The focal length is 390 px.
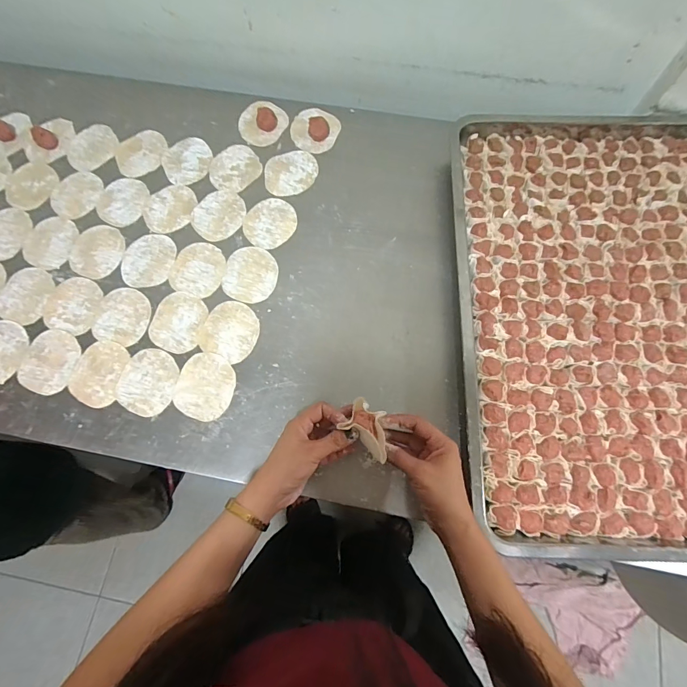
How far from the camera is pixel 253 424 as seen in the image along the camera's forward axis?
1.632ft

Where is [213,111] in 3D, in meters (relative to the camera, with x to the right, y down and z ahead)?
(-0.211, -0.378, 0.638)

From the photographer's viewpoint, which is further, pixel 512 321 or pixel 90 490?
pixel 90 490

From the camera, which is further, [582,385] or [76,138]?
[76,138]

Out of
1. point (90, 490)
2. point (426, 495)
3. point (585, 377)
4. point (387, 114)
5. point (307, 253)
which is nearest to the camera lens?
point (426, 495)

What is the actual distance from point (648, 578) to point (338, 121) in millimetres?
1033

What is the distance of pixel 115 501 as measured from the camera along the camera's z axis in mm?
950

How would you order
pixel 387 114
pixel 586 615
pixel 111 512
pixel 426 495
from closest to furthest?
pixel 426 495 < pixel 387 114 < pixel 111 512 < pixel 586 615

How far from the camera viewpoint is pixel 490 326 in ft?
1.639

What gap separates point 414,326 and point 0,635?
5.152 ft

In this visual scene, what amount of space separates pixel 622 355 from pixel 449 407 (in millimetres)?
220

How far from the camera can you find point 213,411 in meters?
0.504

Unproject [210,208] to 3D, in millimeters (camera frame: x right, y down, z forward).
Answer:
(-201, -202, 589)

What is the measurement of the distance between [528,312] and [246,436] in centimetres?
39.3

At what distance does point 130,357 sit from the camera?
525 millimetres

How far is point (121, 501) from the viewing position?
969 millimetres

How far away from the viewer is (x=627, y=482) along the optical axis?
440 mm

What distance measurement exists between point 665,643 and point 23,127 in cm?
183.3

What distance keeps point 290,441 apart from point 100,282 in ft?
1.213

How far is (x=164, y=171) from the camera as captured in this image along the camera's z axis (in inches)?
23.80

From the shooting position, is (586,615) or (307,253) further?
(586,615)

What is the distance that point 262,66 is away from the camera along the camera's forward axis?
617mm

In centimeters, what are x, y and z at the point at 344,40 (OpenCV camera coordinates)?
(0.1, -44.9, 58.1)
